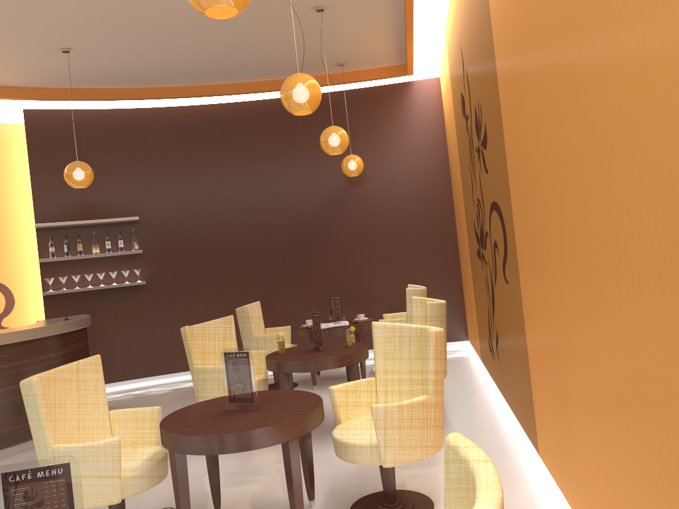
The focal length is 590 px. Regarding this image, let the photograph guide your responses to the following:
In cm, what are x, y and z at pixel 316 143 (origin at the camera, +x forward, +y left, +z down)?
(836, 33, -158)

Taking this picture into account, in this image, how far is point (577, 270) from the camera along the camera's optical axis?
2297mm

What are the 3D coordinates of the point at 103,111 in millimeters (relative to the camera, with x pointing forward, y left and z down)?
(7992, 3204, -1951)

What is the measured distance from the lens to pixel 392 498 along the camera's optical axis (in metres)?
3.30

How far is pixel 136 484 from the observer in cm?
301

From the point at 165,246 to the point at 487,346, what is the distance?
4612 millimetres

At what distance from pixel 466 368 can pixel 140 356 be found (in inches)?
171

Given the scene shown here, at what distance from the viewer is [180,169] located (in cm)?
822

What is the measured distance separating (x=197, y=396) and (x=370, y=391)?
1.93 meters

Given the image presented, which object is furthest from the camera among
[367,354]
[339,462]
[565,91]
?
[367,354]

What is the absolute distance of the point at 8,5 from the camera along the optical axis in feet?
17.2

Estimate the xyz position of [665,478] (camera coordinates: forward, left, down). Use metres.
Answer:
(1.64, -0.91, 0.63)

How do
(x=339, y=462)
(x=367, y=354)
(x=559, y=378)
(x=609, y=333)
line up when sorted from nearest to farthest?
(x=609, y=333) < (x=559, y=378) < (x=339, y=462) < (x=367, y=354)

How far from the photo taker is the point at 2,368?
5.22 meters

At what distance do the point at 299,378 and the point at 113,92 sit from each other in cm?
447

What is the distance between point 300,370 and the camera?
15.0ft

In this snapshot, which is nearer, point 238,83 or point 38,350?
point 38,350

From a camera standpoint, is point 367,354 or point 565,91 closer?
point 565,91

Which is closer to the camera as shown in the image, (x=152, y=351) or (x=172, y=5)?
(x=172, y=5)

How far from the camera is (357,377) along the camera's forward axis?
4.70 m

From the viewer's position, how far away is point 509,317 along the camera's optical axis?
4196 millimetres

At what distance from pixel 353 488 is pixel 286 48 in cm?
523

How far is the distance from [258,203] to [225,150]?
887 millimetres
